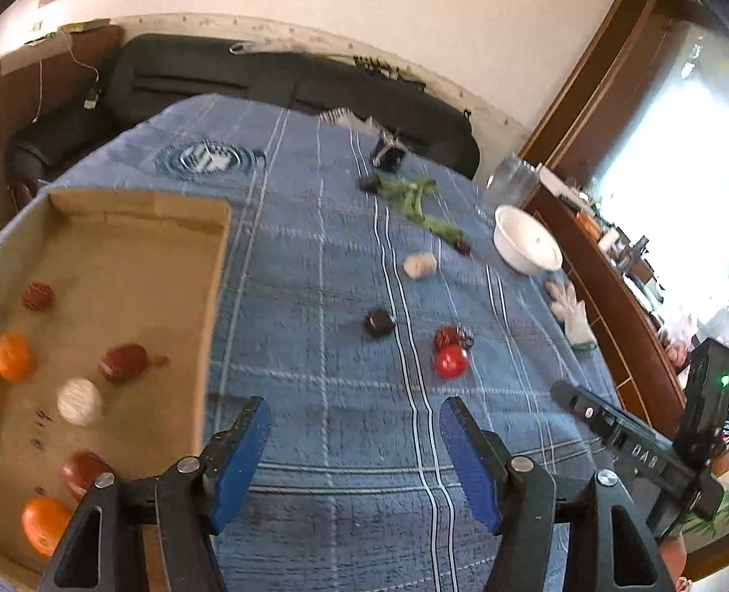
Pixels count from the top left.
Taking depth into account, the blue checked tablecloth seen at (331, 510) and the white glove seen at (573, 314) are 48 cm apart.
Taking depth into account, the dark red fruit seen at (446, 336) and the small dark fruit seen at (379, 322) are 7 cm apart.
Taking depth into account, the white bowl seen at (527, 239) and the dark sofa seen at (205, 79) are 136 cm apart.
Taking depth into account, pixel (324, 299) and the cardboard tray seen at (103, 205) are 23 cm apart.
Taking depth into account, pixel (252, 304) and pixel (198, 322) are 5 cm apart.
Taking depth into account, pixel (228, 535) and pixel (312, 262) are 24 cm apart.
